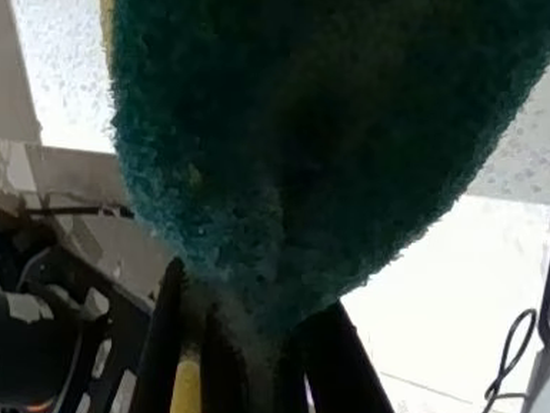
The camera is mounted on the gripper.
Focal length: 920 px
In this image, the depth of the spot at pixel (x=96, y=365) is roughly 66.6 cm.
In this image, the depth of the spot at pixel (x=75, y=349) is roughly 66.6 cm.
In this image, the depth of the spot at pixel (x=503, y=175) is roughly 34.5 cm.
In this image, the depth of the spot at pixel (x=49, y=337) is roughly 65.4 cm.
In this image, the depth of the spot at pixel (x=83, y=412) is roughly 66.9 cm.
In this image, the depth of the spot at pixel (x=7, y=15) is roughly 58.3 cm.
